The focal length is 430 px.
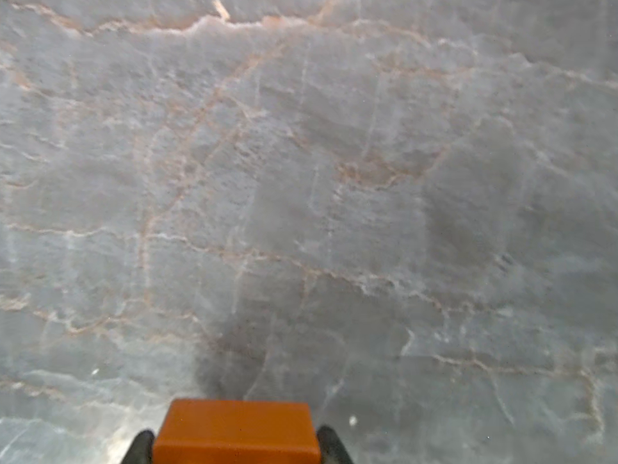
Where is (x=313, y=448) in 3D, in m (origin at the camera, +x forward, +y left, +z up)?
(0.085, 0.000, -0.038)

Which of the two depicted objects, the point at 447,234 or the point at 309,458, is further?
the point at 447,234

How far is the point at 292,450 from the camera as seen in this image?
8.4 centimetres

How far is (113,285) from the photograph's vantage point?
0.112 m

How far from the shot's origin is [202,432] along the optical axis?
87mm

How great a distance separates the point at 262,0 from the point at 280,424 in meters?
0.096

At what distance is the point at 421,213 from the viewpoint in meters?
0.117

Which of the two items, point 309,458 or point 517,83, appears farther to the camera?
point 517,83

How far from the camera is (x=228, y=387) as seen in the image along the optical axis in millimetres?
116

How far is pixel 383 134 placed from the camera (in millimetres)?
115

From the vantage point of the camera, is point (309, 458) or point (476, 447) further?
point (476, 447)

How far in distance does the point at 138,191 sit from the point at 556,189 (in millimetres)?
107

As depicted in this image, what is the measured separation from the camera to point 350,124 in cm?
11.4

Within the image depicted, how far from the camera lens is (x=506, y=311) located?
0.120m

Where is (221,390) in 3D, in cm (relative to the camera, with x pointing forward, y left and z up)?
(11.6, 2.4, -4.0)

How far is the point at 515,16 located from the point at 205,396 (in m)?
0.121

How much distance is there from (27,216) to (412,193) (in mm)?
105

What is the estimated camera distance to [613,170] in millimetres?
119

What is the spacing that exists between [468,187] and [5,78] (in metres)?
0.129

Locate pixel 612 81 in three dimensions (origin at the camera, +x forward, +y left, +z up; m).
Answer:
(0.118, -0.073, 0.035)
